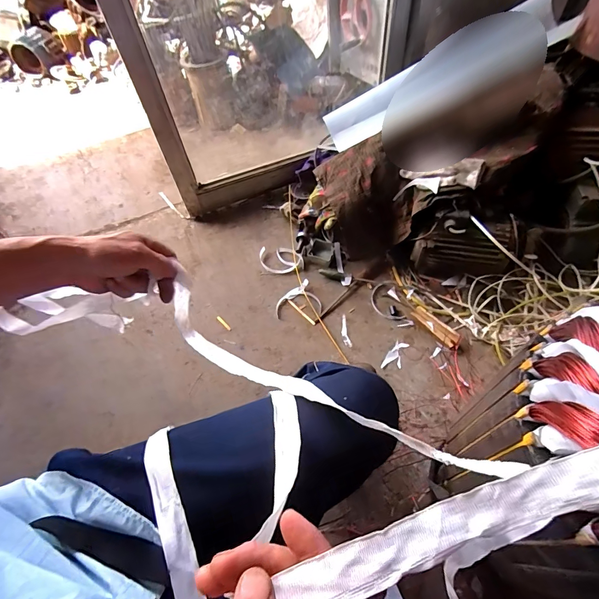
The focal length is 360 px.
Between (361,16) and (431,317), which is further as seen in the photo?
(361,16)

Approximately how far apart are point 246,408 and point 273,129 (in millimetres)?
1329

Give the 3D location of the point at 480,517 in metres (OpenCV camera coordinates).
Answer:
(0.102, 0.123, 0.200)

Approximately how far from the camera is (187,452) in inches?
15.00

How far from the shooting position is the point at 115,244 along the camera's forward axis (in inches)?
15.99

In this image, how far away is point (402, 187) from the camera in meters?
0.930

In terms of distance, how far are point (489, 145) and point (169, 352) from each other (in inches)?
38.34

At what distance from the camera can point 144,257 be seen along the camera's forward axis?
42.2cm

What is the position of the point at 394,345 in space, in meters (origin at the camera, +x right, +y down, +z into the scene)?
(0.250, 0.120, 0.934)

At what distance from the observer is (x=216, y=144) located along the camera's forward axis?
1.500 meters

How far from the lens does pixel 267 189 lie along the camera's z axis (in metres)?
1.250

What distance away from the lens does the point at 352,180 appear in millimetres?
927

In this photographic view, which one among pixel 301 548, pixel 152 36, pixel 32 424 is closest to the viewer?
pixel 301 548

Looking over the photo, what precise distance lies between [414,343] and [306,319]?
0.963ft

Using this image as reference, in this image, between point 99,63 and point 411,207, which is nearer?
point 411,207

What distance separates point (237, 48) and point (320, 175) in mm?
1070

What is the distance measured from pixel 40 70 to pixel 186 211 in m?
1.665

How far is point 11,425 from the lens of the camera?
34.71 inches

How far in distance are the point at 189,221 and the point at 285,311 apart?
0.508m

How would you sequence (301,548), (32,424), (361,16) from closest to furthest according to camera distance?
(301,548) < (32,424) < (361,16)

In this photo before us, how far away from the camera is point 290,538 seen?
0.201m

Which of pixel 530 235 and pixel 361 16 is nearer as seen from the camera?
pixel 530 235

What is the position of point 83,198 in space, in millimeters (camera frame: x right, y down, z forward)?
(-816, -382, 1338)
